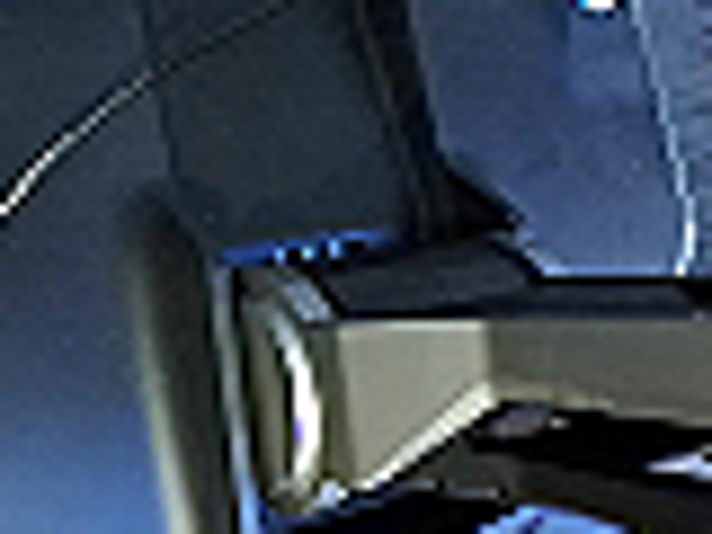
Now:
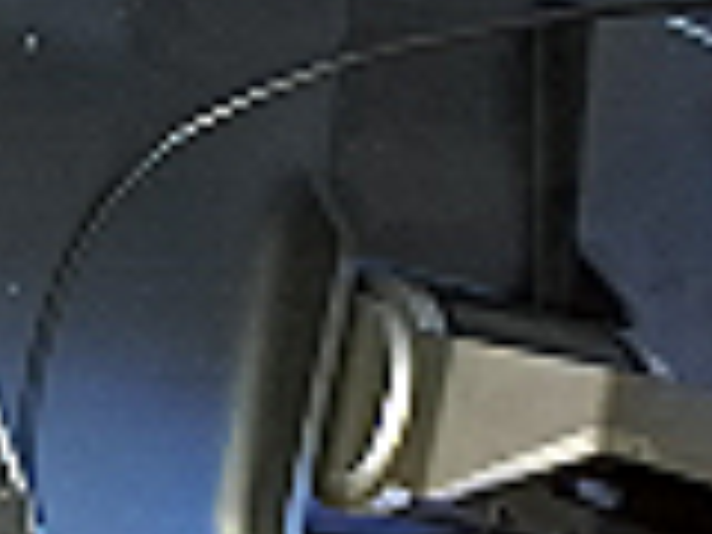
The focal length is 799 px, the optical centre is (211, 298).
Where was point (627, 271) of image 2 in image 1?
[499, 166]
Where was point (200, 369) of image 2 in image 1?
[111, 424]
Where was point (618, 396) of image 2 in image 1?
[496, 344]
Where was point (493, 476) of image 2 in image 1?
[412, 453]
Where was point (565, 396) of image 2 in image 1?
[450, 357]
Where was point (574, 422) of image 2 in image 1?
[464, 383]
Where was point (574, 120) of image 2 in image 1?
[403, 35]
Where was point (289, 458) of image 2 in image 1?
[225, 480]
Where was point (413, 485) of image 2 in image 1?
[346, 480]
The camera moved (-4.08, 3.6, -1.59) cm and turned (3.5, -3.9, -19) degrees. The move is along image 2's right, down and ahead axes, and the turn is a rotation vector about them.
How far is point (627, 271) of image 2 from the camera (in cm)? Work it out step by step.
In image 1: (499, 166)
Lens distortion: small
With the camera's turn undone = (499, 166) rotated by (-3.5, 3.9, 19) degrees = (580, 324)
Parallax in y = 324 - 271 = 53 px
Pixels from centre = 324 - 298 = 26 px
Depth = (focal length × move down - pixels from centre × move ahead) / parallax = (799 × 3.6 - 26 × (-1.59)) / 53 = (2876.4 - (-41.34)) / 53 = 2917.74 / 53 = 55.1 cm
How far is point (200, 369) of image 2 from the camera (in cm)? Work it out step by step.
In image 1: (111, 424)
Lens distortion: small
With the camera's turn undone = (111, 424) rotated by (-3.5, 3.9, 19) degrees = (121, 442)
Parallax in x = 121 - 200 = -79 px
Pixels from centre = 121 - 211 = -90 px
Depth = (focal length × move right - pixels from centre × move ahead) / parallax = (799 × (-4.08) - (-90) × (-1.59)) / (-79) = (-3259.92 - 143.1) / (-79) = -3403.02 / (-79) = 43.1 cm
